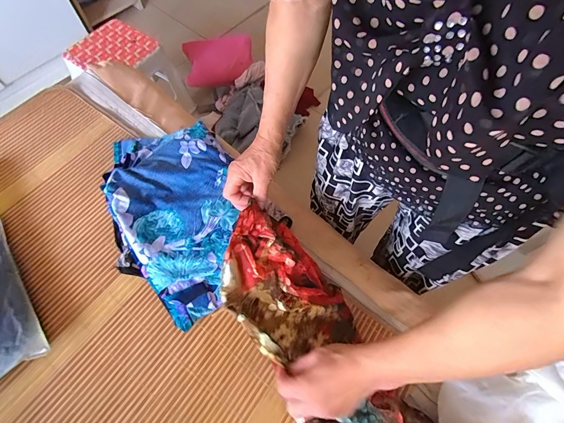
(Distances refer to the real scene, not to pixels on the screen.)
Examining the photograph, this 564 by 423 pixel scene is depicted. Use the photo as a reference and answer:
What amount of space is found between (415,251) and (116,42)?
1.121 m

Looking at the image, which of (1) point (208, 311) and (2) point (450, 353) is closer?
(2) point (450, 353)

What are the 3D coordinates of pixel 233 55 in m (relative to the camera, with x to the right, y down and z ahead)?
(-0.187, -0.609, 1.176)

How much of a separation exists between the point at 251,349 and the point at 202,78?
3.293 ft

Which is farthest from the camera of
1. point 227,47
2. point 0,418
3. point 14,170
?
point 227,47

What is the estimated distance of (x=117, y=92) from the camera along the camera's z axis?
2.284ft

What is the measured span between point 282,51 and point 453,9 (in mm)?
270

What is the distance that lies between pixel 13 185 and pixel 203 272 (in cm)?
42.9

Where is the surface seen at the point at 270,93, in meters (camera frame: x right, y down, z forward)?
(-0.016, -0.159, 0.409)

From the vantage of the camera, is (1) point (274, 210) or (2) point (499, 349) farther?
(1) point (274, 210)

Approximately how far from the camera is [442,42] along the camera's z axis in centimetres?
15.5

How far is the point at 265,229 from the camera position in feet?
1.447

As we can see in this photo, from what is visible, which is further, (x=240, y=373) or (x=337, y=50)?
(x=240, y=373)

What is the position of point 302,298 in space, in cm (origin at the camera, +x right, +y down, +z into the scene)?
(2.9, 12.5, 44.9)

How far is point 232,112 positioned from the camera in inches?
46.08

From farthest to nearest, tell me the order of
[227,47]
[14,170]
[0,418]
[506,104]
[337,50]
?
[227,47] → [14,170] → [0,418] → [337,50] → [506,104]

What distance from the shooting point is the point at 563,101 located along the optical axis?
0.119 metres

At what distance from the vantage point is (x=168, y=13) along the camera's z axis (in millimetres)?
1633

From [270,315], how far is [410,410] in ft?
0.727

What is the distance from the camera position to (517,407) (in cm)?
42.8

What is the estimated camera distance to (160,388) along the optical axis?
0.470 meters

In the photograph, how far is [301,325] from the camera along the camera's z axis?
0.451m

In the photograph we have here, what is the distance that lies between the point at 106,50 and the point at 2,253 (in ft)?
2.567
